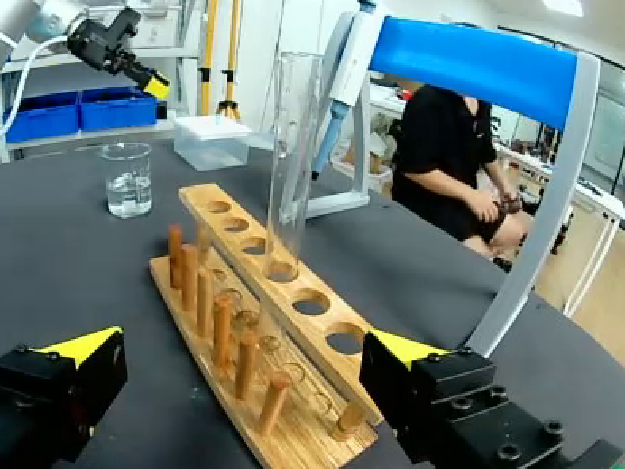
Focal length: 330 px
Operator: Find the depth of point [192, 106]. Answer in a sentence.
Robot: I'd estimate 204.8 cm.
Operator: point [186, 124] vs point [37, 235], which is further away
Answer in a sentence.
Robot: The farther one is point [186, 124].
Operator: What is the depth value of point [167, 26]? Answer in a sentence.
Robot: The depth is 134.2 cm.
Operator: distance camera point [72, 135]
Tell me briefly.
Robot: Approximately 130.2 cm.
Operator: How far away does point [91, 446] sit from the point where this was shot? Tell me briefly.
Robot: Roughly 14.3 cm.
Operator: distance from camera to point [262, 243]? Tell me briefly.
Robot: Looks like 23.0 cm.
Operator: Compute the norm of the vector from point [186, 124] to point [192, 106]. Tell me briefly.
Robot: approx 175.1 cm
